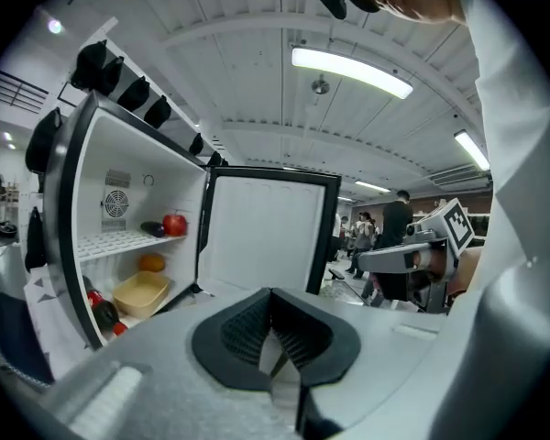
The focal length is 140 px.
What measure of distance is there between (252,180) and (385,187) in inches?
208.75

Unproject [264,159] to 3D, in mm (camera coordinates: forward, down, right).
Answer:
(4260, -1950, -334)

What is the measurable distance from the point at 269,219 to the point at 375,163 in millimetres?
3984

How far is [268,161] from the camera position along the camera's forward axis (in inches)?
170.47

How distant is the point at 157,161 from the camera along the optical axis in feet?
1.078

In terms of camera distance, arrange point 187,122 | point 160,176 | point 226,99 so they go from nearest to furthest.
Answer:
point 160,176, point 187,122, point 226,99

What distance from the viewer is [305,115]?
81.32 inches

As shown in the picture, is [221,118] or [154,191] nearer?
[154,191]

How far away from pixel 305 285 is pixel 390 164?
406.5 centimetres

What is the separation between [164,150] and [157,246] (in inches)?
15.34

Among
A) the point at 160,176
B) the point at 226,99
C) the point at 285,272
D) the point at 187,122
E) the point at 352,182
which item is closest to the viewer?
the point at 285,272

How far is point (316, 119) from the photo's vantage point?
215.4cm

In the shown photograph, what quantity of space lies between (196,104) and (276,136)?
1748 millimetres

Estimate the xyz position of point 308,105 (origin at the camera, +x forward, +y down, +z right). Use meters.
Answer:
(1.590, -1.597, 0.474)

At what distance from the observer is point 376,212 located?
416.7 cm

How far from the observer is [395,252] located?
0.137 meters

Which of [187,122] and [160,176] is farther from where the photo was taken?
[187,122]

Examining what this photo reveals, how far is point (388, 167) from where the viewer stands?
2961 millimetres

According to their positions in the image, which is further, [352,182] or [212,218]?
[352,182]

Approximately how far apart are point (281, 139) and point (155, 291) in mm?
3432

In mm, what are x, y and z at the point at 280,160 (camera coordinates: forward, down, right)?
(4175, -1874, 165)

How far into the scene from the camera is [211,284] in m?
0.419

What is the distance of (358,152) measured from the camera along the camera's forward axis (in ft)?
9.107
